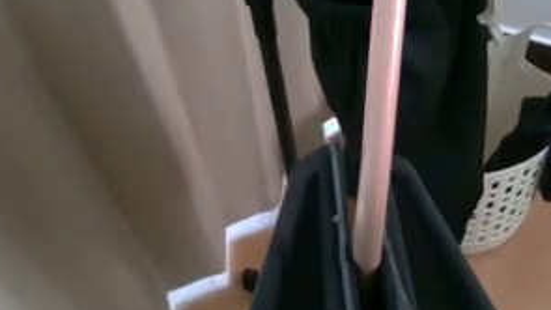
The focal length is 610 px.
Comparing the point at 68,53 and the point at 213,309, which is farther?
the point at 213,309

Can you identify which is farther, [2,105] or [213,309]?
[213,309]

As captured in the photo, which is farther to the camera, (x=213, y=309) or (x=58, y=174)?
(x=213, y=309)

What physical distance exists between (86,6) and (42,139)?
0.185 metres

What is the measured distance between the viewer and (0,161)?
81.2cm

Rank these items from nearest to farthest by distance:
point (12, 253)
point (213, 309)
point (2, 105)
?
1. point (2, 105)
2. point (12, 253)
3. point (213, 309)

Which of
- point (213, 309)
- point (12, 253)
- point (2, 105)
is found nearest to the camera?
point (2, 105)

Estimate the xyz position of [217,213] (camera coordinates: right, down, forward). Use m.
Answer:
(-0.118, 0.122, 1.273)

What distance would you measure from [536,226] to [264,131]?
2.088 feet

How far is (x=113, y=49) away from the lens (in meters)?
0.871

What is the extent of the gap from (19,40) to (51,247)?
0.318m

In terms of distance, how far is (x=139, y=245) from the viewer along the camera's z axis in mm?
1152

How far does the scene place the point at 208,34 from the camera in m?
1.044

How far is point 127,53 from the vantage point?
0.879 metres

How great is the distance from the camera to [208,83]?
43.66 inches

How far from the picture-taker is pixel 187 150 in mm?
1084

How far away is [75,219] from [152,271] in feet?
0.978

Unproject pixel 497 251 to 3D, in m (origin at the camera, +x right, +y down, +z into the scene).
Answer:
(0.481, 0.207, 1.288)

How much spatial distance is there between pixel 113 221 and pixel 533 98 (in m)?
0.800

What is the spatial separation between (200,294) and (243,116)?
419 millimetres

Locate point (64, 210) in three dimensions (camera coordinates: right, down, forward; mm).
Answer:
(-309, 82, 914)

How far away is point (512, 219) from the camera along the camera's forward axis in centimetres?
122.7

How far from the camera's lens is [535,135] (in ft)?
3.588
